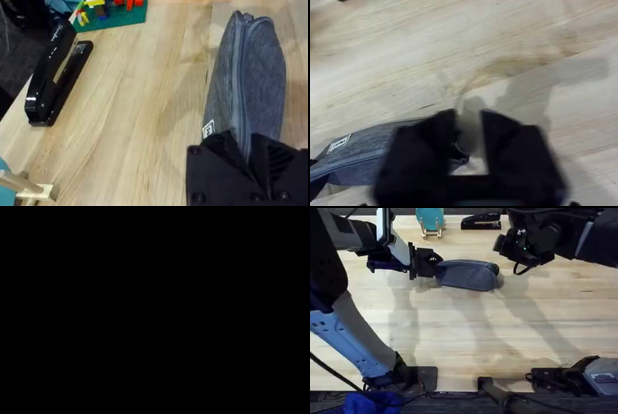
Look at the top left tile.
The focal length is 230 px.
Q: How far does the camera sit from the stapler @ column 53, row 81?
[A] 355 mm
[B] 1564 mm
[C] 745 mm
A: A
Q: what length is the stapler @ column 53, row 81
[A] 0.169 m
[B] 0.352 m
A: A
